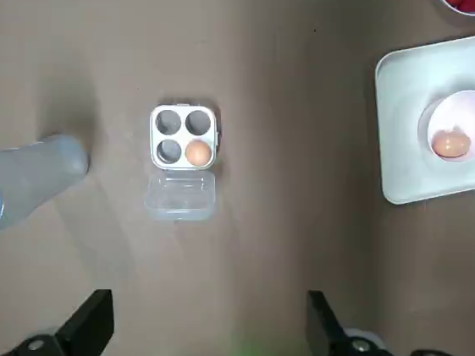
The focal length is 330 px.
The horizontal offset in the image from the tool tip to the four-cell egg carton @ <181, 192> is 7.2 centimetres left.
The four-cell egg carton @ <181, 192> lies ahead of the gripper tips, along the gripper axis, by 35.6 centimetres.
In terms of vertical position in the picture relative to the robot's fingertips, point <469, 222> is further up.
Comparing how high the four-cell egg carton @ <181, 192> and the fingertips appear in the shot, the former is higher.
